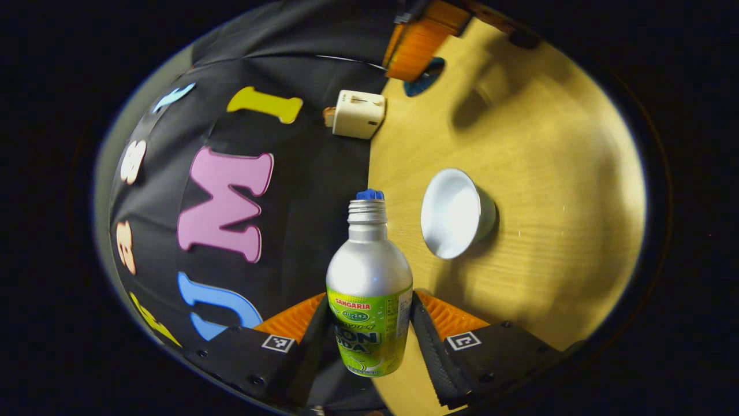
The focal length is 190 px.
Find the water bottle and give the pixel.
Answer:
(369, 289)

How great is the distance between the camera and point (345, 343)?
10.8 centimetres

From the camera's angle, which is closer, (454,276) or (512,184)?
(512,184)

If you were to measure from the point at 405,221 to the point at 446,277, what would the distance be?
155 millimetres

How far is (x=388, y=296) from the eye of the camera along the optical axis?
101mm

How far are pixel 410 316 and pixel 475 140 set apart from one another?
0.638ft

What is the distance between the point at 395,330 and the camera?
0.104 meters

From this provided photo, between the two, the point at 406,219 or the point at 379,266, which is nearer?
the point at 379,266

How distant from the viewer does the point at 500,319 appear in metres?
0.091

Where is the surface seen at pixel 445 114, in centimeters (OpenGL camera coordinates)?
(10.5, 14.9, -20.3)

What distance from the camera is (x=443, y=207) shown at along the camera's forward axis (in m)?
0.156

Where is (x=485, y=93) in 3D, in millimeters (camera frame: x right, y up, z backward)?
(120, 137, -124)

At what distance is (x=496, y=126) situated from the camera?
0.402 feet

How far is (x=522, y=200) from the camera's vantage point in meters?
0.100

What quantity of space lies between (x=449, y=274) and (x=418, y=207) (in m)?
0.135

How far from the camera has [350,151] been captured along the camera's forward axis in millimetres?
656

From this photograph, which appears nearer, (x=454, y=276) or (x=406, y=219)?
(x=454, y=276)

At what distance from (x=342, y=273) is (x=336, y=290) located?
14mm
